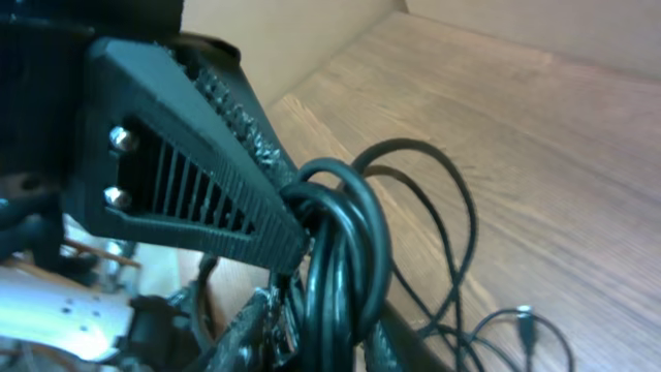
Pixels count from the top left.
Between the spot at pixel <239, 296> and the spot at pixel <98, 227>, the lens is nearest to the spot at pixel <98, 227>.
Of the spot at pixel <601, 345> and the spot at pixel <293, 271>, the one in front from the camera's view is the spot at pixel <293, 271>.
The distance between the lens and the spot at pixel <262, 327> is 0.072m.
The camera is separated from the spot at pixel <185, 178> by 0.098m.
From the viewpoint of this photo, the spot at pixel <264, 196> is 0.090m away.
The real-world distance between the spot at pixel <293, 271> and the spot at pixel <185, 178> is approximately 0.042m.
